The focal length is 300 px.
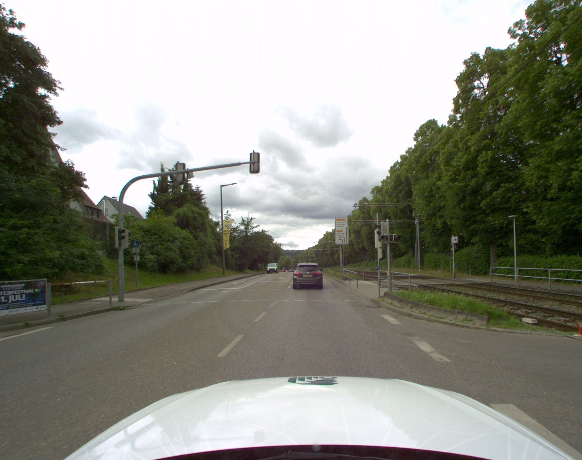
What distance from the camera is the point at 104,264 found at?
18.1 meters

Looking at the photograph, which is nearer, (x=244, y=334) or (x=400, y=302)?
(x=244, y=334)

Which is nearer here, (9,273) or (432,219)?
(9,273)

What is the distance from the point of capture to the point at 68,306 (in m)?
11.4

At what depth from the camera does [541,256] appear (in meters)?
17.7

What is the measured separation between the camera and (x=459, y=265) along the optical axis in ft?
82.8

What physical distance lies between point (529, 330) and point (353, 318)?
398cm

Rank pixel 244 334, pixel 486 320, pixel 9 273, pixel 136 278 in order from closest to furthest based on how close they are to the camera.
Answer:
pixel 244 334 → pixel 486 320 → pixel 9 273 → pixel 136 278

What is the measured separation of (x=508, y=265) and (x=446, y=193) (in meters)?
9.68

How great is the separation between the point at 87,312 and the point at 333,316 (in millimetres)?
8053

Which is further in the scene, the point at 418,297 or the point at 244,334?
the point at 418,297

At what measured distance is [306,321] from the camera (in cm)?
756

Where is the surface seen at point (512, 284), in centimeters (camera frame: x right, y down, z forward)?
(1261, 305, 1608)

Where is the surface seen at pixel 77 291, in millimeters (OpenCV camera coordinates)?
(-10095, 2942, 14677)

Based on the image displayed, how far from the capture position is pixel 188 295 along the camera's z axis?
619 inches

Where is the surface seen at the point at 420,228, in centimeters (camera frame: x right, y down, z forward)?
(1496, -13, 3394)

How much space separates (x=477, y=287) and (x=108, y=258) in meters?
23.4

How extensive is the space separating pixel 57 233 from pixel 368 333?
15114mm

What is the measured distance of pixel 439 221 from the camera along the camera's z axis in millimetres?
26770

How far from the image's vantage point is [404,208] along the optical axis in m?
36.9

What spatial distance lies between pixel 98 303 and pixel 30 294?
3.61m

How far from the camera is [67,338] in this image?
21.9 feet

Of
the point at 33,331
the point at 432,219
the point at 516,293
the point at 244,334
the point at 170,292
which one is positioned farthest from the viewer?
the point at 432,219
